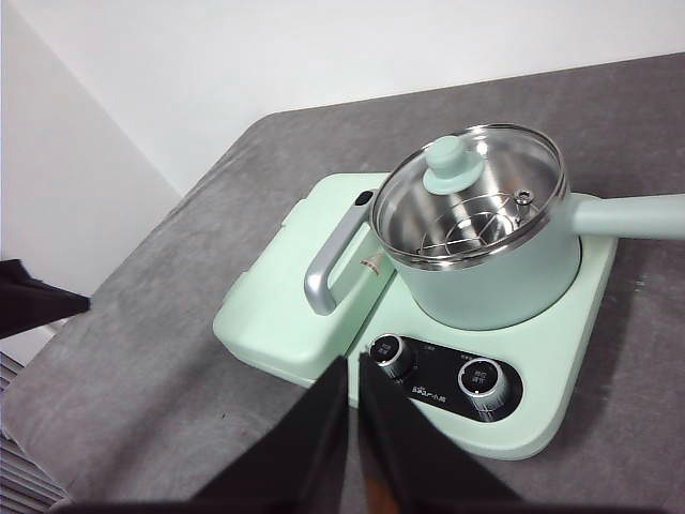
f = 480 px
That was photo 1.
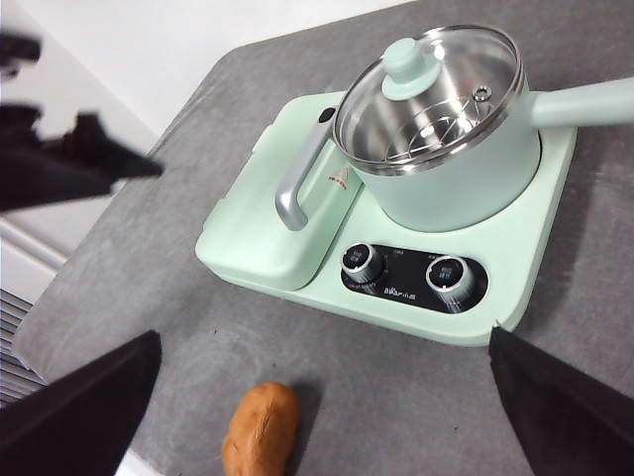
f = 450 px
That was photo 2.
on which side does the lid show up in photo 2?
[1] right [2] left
1
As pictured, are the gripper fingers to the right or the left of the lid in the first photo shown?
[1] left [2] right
1
